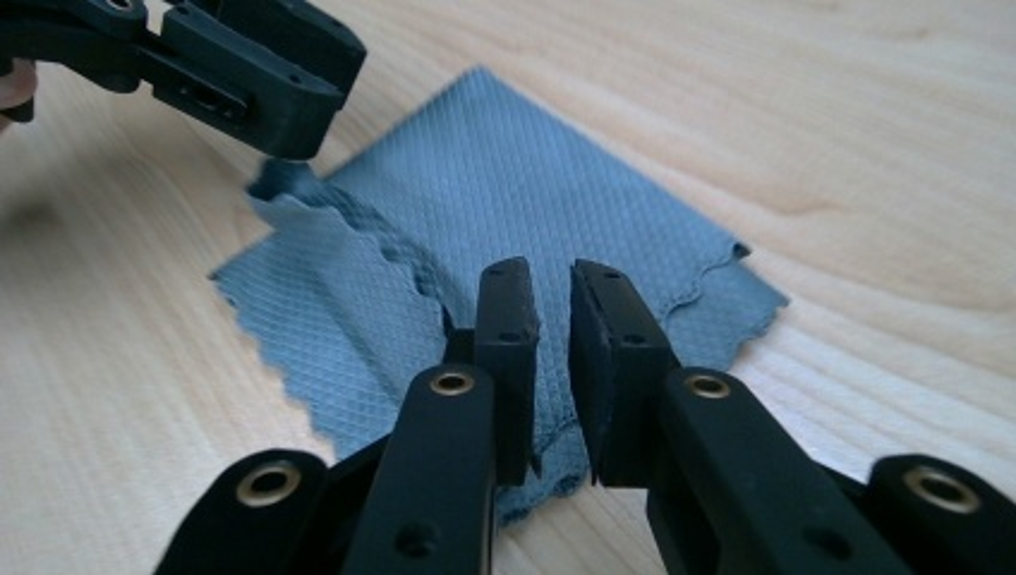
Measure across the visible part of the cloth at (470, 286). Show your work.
Real span ~ 11.5 cm
Opposite edges: (312, 413), (622, 165)
Span in the image = sqrt((622 - 312)**2 + (413 - 165)**2) = 397 px
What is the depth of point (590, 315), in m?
0.083
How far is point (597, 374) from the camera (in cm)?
7.8
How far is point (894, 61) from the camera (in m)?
0.187
